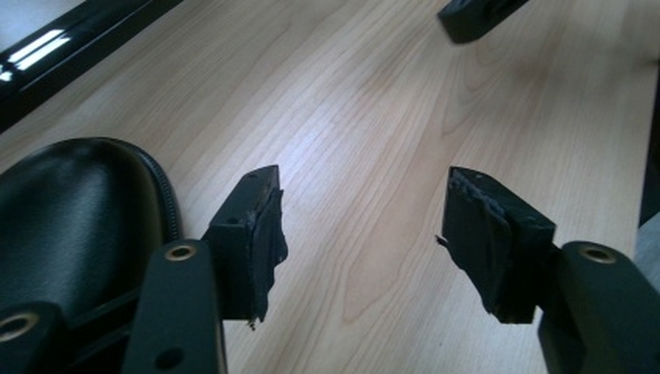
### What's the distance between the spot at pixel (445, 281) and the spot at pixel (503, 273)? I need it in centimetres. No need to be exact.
around 10 cm

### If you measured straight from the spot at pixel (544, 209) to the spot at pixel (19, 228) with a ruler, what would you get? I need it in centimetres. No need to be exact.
around 24 cm

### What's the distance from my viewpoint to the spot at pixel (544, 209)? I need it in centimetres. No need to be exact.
around 20 cm

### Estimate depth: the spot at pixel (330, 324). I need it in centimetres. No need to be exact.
around 15 cm

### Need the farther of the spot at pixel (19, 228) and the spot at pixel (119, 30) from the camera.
the spot at pixel (119, 30)

